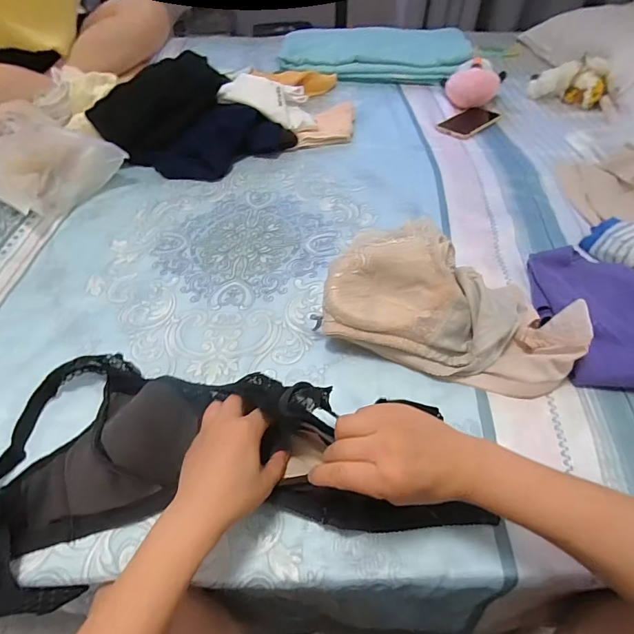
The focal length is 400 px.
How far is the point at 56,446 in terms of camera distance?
41.9cm

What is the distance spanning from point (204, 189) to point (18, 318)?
355 millimetres

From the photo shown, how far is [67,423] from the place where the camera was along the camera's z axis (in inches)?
17.09

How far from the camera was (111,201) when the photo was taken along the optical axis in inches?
27.36

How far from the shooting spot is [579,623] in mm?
397

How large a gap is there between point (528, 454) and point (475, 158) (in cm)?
57.4

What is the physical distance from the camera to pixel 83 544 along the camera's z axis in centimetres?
37.1

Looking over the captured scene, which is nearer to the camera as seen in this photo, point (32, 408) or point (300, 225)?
point (32, 408)

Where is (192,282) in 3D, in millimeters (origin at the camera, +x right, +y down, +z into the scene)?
(-179, -50, 573)

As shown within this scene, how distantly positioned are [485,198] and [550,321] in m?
0.284

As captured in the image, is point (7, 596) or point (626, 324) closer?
point (7, 596)

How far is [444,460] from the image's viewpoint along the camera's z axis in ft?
1.002

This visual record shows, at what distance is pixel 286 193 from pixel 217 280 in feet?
0.751

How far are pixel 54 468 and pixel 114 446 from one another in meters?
0.082

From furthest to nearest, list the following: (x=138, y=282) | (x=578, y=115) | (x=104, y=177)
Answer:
(x=578, y=115) > (x=104, y=177) > (x=138, y=282)

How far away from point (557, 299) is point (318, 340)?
0.304m

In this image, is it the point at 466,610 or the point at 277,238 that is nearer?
the point at 466,610

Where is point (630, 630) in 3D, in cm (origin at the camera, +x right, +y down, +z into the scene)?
(27.4, 27.4, 34.8)

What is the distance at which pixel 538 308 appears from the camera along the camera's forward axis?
0.514 meters

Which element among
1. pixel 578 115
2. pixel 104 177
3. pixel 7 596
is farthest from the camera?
pixel 578 115

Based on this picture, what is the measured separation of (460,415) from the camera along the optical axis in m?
0.441

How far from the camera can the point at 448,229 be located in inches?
25.23

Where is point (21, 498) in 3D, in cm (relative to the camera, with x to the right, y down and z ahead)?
(-28.0, 17.2, 37.8)
